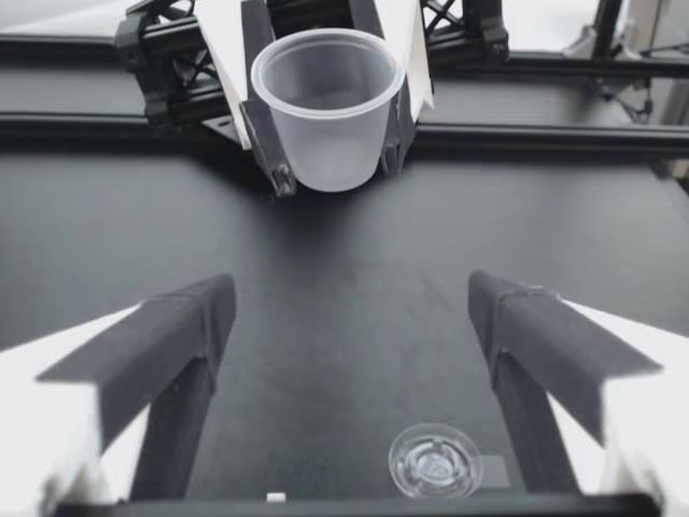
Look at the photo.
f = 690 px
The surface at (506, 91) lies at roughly 689 millimeters from the camera.
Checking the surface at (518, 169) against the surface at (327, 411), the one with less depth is the surface at (327, 411).
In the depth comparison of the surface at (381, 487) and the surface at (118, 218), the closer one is the surface at (381, 487).
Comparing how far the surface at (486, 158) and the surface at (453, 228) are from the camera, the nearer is the surface at (453, 228).
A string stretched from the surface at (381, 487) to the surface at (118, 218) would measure 284 millimeters.
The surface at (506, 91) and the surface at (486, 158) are 138 millimeters apart.
